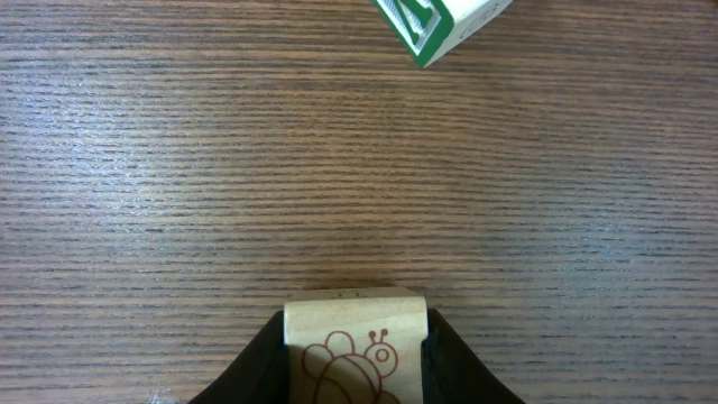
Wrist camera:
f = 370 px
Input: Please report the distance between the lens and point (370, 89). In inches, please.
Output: 4.2 in
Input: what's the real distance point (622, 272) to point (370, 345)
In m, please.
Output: 0.089 m
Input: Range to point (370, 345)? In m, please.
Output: 0.079 m
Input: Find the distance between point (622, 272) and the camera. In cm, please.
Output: 11.4 cm
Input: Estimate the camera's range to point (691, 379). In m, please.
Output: 0.117 m
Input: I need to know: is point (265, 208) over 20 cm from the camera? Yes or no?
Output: no
